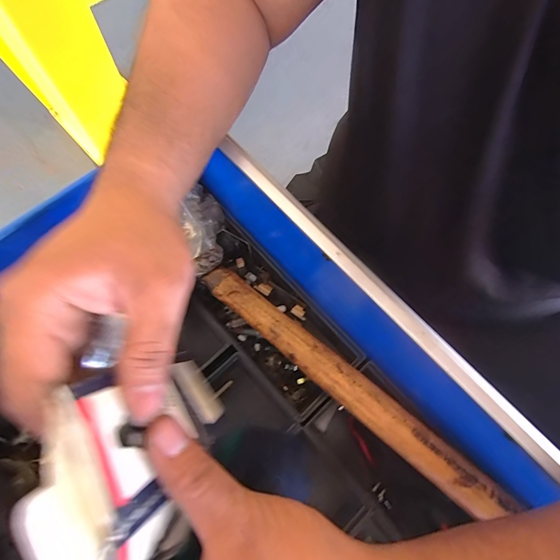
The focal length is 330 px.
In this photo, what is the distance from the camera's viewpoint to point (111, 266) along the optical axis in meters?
0.141

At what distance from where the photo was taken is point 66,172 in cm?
97.7

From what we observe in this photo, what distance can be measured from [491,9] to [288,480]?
0.930 ft

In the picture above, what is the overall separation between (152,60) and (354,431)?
0.359m

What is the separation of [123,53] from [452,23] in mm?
1365

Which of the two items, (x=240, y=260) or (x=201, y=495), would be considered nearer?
(x=201, y=495)

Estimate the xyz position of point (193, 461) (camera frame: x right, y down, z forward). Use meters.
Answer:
(-0.038, 0.080, 0.141)

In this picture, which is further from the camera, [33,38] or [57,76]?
[57,76]

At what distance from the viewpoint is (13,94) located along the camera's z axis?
1182mm

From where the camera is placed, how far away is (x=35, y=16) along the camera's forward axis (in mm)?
800

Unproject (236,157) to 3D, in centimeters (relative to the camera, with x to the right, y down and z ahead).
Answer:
(-3.5, -9.8, 26.4)

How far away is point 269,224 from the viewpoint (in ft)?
1.258

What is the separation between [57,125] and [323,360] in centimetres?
103.5

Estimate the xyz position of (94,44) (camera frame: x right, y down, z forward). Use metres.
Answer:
(-0.588, -0.741, 1.035)

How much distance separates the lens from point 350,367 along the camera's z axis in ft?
0.998

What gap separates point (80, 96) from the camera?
42.90 inches

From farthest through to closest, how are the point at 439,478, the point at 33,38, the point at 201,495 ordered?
the point at 33,38 → the point at 439,478 → the point at 201,495

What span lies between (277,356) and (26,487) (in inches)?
10.19

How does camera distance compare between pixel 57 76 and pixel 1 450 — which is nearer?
pixel 1 450

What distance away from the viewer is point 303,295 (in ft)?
1.184

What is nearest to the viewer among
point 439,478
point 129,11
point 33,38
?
point 439,478

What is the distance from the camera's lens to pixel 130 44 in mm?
1174

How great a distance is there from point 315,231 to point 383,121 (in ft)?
0.305
